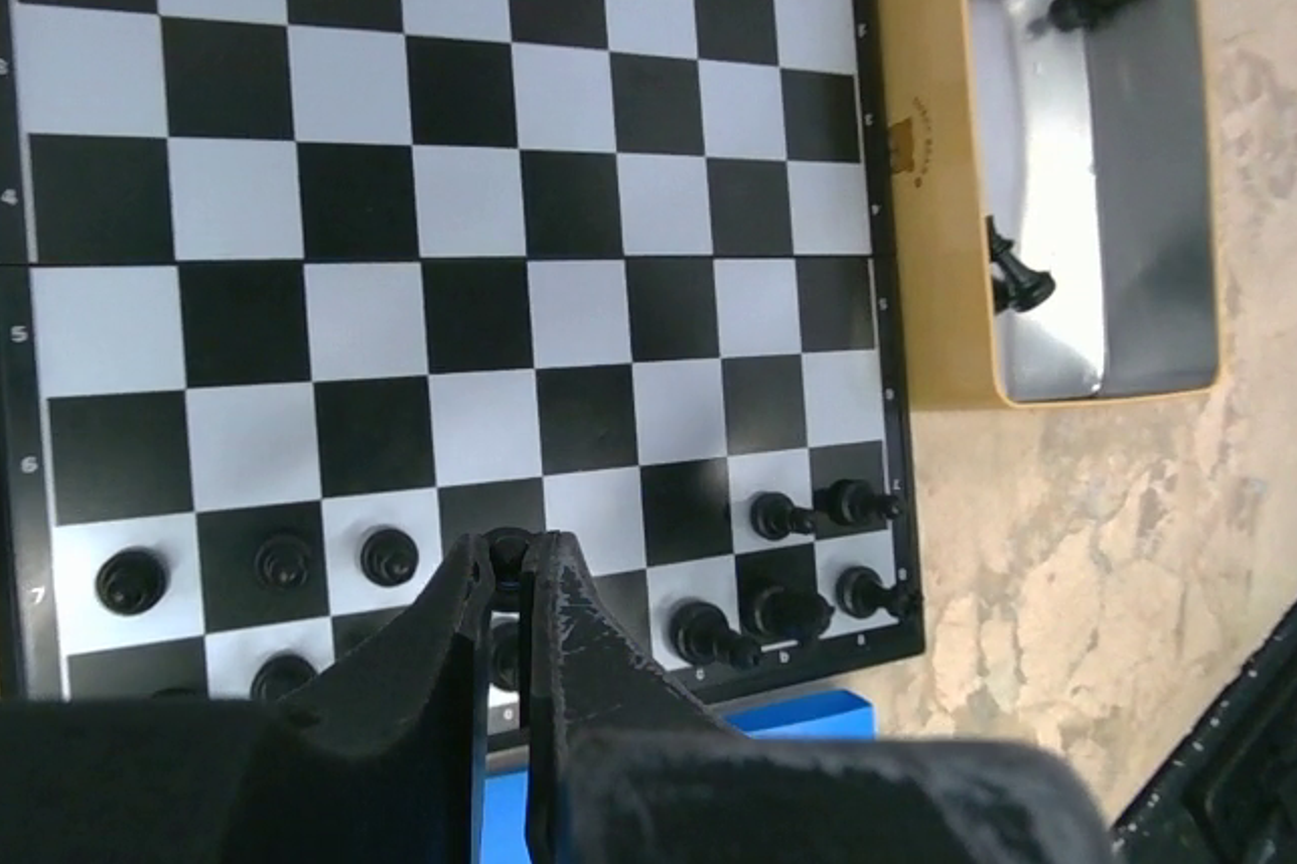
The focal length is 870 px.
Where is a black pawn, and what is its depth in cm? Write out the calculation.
Pixel: (133, 572)
Opposite edges: (106, 607), (157, 556)
Size in pixels = √((157 − 106)² + (607 − 556)²) = 72 px
Real size ≈ 1.7 cm
Depth = focal length × real size ÷ size in pixels = 870 × 1.7 ÷ 72 = 20.5 cm
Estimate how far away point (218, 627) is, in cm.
22.1
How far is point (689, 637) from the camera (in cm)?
26.1
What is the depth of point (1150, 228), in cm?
33.8
